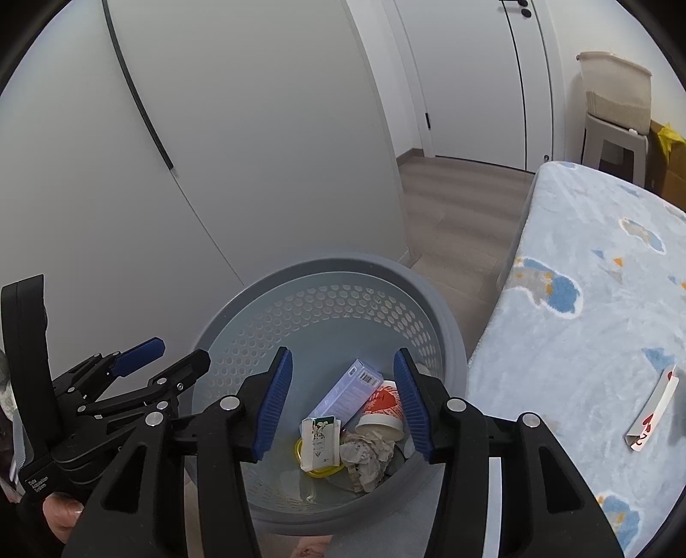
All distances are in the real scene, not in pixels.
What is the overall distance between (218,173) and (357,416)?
1.502 ft

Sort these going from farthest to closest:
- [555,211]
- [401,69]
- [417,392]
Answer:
[401,69], [555,211], [417,392]

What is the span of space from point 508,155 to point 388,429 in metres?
1.50

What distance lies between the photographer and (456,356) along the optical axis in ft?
0.51

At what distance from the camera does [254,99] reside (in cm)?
36.0

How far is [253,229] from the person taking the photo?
0.47 meters

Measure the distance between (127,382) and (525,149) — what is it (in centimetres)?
181.9

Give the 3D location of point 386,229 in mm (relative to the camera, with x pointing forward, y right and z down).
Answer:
(753, 128, -169)

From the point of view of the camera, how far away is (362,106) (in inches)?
20.46

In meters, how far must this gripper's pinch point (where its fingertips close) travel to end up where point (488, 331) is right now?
0.12

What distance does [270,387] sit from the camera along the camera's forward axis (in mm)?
89

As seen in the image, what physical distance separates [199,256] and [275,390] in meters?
0.41

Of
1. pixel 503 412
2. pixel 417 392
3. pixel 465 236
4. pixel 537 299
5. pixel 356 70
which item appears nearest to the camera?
pixel 417 392

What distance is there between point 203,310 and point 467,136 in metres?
1.57

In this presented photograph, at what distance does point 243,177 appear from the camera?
41.8 cm

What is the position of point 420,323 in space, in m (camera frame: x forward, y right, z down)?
(0.226, 0.069, 0.032)

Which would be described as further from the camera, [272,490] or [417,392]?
[272,490]

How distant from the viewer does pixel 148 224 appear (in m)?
0.33

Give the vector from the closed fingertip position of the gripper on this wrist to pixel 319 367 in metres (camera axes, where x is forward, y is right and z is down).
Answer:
(0.250, -0.036, 0.082)

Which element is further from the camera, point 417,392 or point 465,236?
point 465,236

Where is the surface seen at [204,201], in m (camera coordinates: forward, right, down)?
(0.385, -0.235, -0.146)

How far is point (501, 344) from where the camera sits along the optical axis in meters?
0.17

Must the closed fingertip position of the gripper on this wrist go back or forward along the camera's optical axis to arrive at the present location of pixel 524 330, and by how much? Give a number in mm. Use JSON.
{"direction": "forward", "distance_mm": 39}

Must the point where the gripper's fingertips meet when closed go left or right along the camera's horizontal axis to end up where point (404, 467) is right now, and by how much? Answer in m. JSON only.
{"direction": "right", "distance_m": 0.033}

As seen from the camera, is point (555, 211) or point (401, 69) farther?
point (401, 69)

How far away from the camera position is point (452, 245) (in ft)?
3.01

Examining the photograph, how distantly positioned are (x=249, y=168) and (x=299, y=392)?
38.9 cm
